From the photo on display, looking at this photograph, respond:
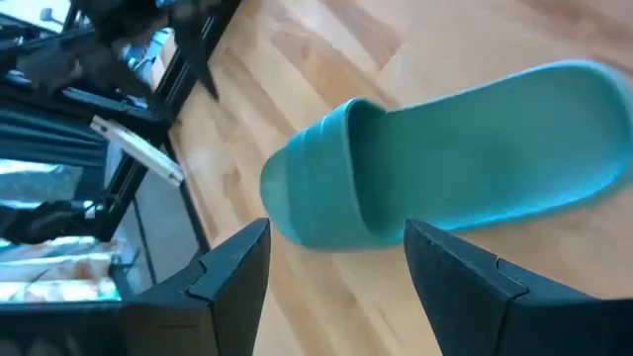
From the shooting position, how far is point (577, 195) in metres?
0.174

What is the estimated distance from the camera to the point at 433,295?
0.086 metres

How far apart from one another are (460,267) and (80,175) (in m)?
3.545

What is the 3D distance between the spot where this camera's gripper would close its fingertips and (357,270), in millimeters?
162

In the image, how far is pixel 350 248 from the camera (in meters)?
0.240

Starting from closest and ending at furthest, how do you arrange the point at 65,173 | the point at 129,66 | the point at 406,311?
the point at 406,311, the point at 129,66, the point at 65,173

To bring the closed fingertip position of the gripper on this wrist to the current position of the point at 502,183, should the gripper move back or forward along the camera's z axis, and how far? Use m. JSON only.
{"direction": "forward", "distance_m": 0.088}

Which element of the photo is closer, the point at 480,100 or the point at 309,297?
the point at 480,100

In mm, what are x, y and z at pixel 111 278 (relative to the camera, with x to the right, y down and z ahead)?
(-1452, 729, 2283)

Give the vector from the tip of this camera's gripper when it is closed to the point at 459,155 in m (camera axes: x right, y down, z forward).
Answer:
(0.088, -0.033, 0.107)

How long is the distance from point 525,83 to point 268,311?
284 mm

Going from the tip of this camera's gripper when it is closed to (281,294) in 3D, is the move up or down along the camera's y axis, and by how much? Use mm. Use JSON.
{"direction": "down", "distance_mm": 94}

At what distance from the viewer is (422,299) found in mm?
93

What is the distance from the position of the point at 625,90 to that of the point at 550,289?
0.569 ft

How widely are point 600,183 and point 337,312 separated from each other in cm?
19.6

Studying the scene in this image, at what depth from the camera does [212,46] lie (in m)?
0.475

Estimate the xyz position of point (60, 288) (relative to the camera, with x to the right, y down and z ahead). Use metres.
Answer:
(-1.647, 0.727, 2.071)

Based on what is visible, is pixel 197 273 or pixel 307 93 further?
pixel 307 93

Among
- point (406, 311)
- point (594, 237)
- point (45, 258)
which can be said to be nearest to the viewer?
point (594, 237)

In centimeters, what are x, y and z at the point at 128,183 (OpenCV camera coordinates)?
(-33.3, 1.2, 57.2)

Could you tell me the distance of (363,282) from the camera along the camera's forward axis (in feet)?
0.832

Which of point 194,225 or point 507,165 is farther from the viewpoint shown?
point 194,225

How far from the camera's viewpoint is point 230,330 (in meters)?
0.066

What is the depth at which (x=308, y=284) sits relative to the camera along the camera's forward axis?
28.9 centimetres

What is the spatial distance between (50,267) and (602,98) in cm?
277.4

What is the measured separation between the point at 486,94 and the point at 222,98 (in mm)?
337

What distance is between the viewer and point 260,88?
0.386 meters
